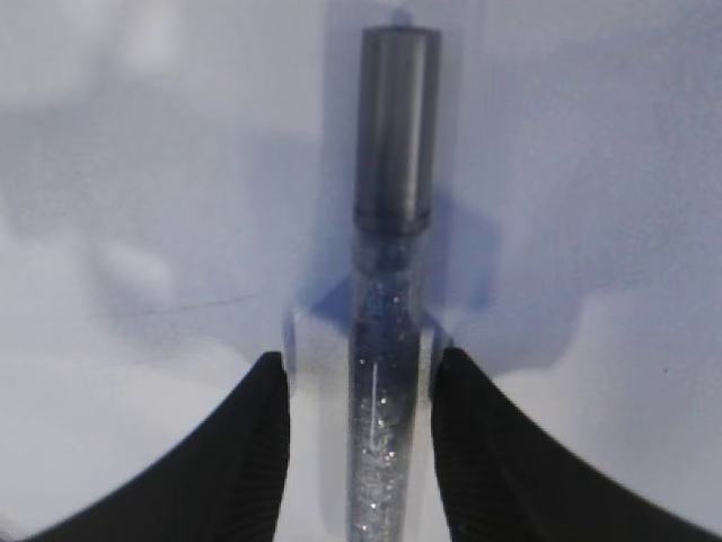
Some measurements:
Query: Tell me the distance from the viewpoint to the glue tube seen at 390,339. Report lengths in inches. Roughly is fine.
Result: 4
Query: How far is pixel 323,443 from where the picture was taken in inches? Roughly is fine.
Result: 5
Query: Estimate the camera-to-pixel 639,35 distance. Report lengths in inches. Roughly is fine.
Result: 4
